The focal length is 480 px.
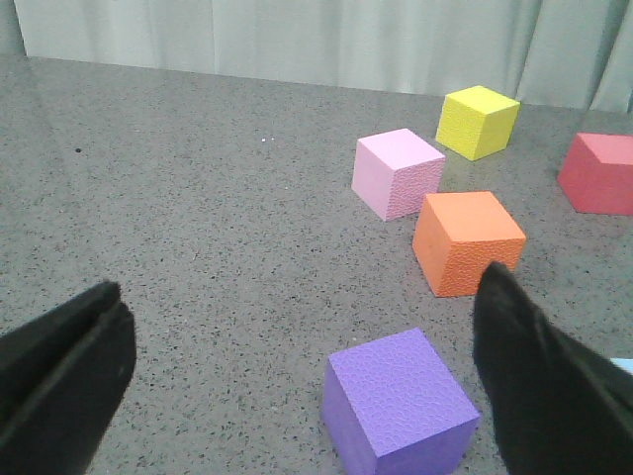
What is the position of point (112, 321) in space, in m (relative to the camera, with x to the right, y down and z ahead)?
(-0.036, 0.019, 0.086)

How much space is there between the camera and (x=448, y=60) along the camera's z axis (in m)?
0.69

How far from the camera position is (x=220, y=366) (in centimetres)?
32.9

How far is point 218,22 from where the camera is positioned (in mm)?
691

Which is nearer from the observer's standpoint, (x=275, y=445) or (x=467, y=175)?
(x=275, y=445)

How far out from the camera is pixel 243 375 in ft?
1.07

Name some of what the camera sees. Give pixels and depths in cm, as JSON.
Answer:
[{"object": "purple cube", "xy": [401, 406], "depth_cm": 24.9}]

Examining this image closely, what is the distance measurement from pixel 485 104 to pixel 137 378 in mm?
453

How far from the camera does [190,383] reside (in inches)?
12.53

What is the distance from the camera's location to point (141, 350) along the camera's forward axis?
1.102 feet

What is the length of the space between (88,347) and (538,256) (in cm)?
43.2

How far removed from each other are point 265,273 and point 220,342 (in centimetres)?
7.6

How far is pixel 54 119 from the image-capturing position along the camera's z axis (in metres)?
0.59

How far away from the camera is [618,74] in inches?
26.59

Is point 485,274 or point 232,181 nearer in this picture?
point 485,274

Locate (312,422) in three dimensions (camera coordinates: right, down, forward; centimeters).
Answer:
(-0.3, 12.8, 30.2)

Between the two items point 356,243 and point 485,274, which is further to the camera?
point 356,243

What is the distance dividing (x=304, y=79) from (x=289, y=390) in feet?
1.71
